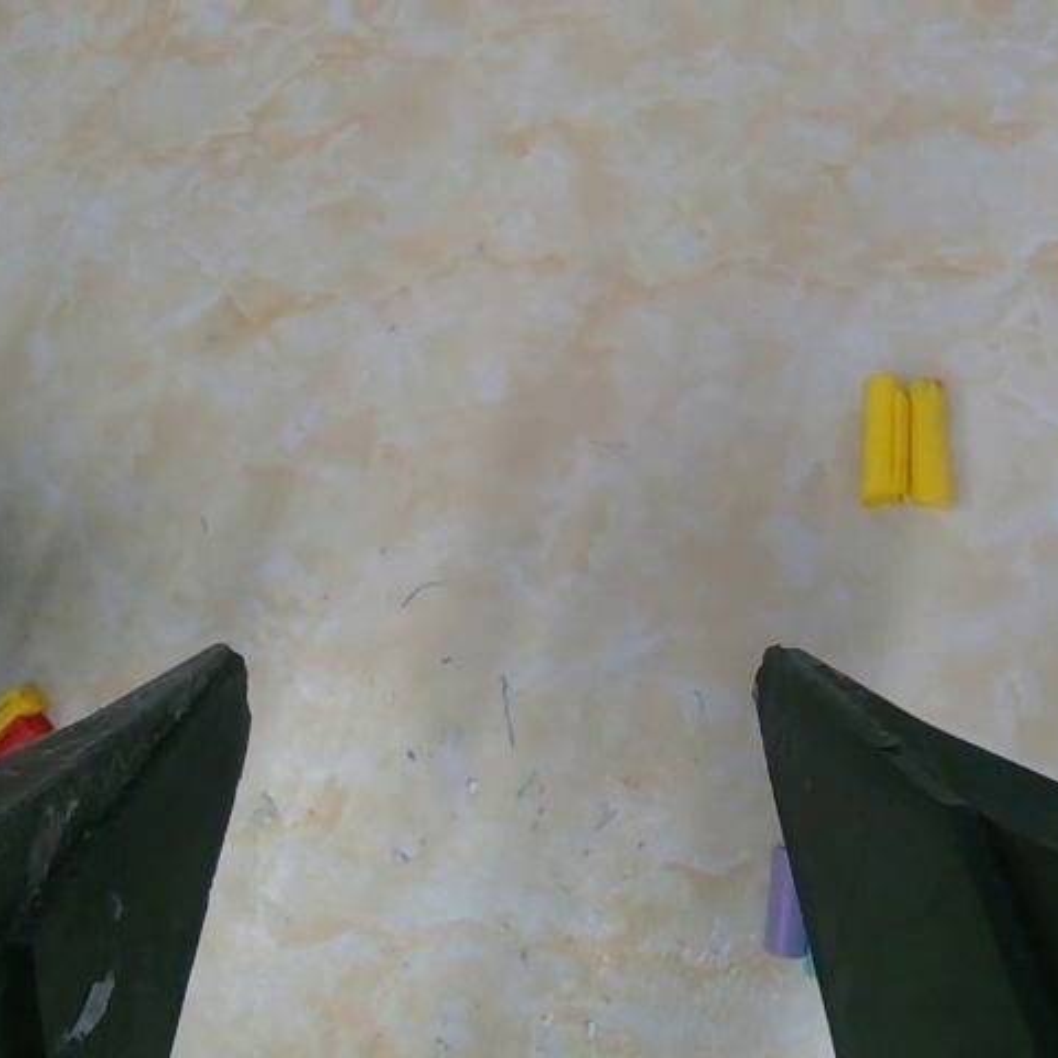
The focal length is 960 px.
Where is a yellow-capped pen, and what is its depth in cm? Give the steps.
Position in the image: (929, 490)
Endpoints: (931, 380), (931, 505)
Size in pixels = 505 - 380 = 125 px
True size ≈ 4.1 cm
Depth = focal length · true size / size in pixels = 960 · 4.1 / 125 = 31.5 cm
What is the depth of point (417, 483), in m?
0.361
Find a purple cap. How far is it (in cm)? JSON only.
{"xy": [779, 935], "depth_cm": 28.2}
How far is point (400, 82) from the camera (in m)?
0.407
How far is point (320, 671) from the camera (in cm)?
35.5
